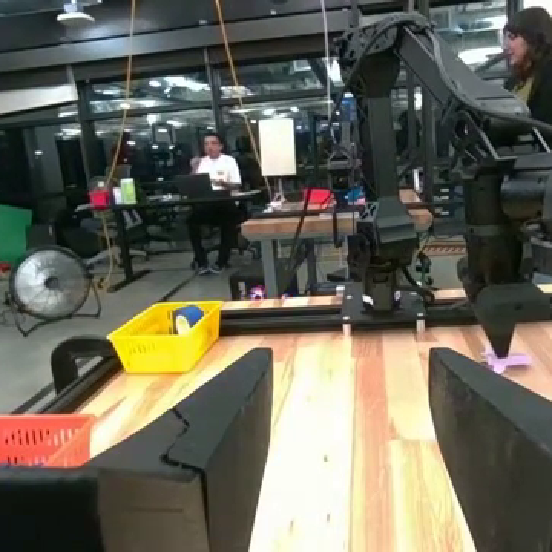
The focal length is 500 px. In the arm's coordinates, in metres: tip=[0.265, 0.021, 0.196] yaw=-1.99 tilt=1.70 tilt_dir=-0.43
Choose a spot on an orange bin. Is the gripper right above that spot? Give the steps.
Orange bin: pixel (23, 439)
Going straight down, the gripper lands: below the image
Offset right in the image ≈ -0.281 m
Offset up in the image ≈ 0.297 m
Image right, in the arm's axes = (cos(yaw), sin(yaw)) = (cos(-1.99), sin(-1.99)) = (-0.407, -0.913)
Image up, in the arm's axes = (-sin(yaw), cos(yaw)) = (0.913, -0.407)
Move = offset right × image right + offset up × image up = -0.281 × (-0.407, -0.913) + 0.297 × (0.913, -0.407) = (0.386, 0.136) m
Target = tip + move = (0.265, 0.021) + (0.386, 0.136) = (0.651, 0.157) m
Length of the move = √(0.386² + 0.136²) = 0.409 m
Lined up (within 0.02 m)? 0.409 ≥ 0.02, so no
